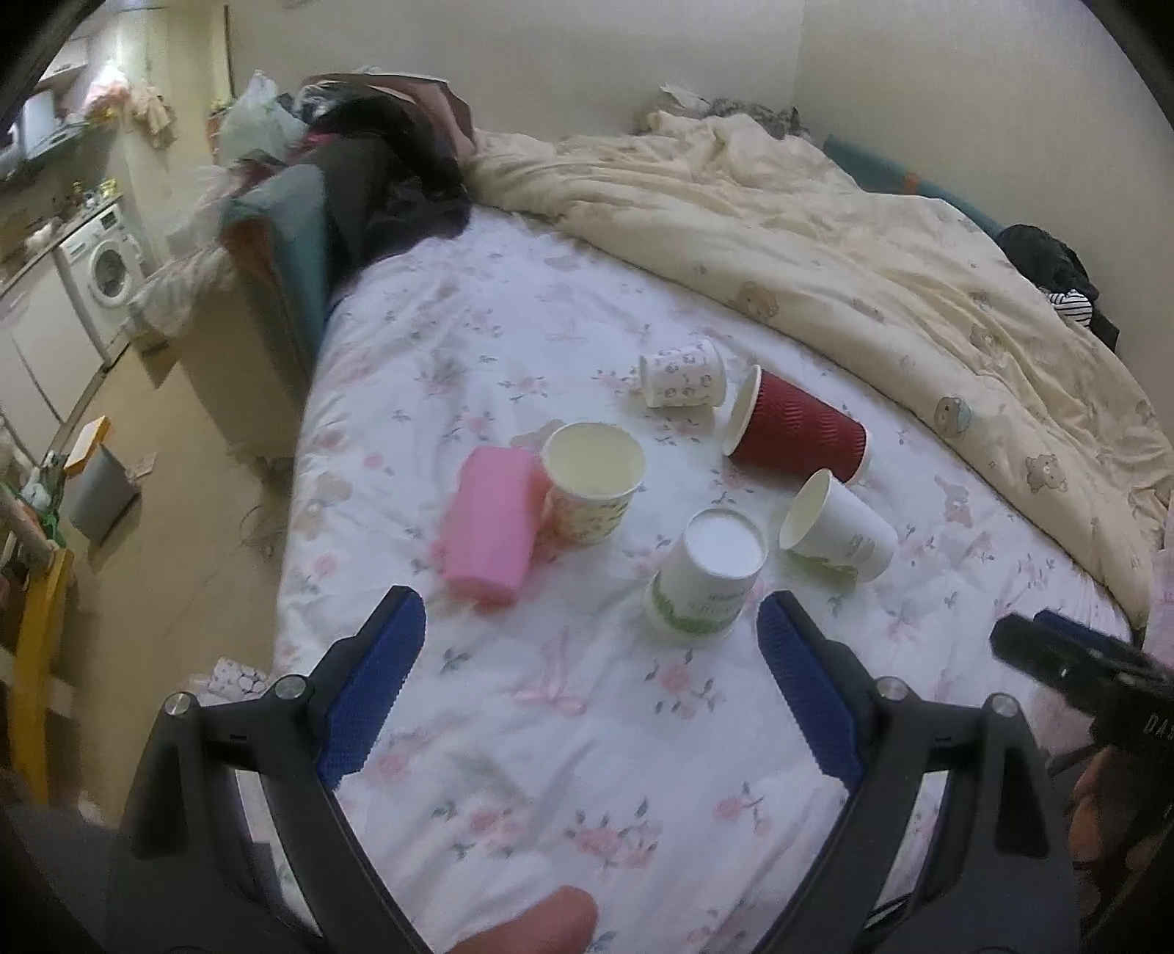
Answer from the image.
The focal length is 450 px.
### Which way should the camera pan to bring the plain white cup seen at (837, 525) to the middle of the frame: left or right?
right

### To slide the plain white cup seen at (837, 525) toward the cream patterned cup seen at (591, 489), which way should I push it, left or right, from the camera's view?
left

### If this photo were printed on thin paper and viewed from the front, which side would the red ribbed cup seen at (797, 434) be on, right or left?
right

